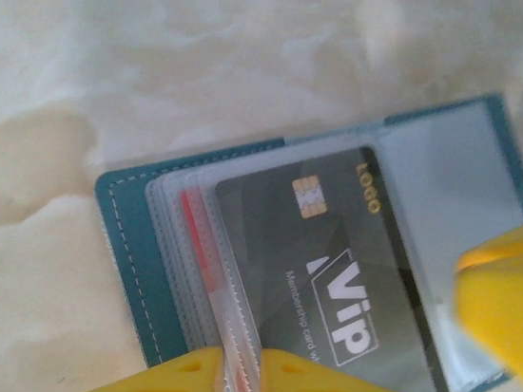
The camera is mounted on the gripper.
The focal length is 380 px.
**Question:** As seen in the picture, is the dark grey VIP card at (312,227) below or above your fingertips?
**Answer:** Above

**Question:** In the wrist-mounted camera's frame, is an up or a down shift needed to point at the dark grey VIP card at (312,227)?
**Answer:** Up

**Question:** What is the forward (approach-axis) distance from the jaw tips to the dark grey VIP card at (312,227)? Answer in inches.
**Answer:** Around 1.0 inches

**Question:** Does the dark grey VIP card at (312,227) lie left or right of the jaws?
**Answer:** Right

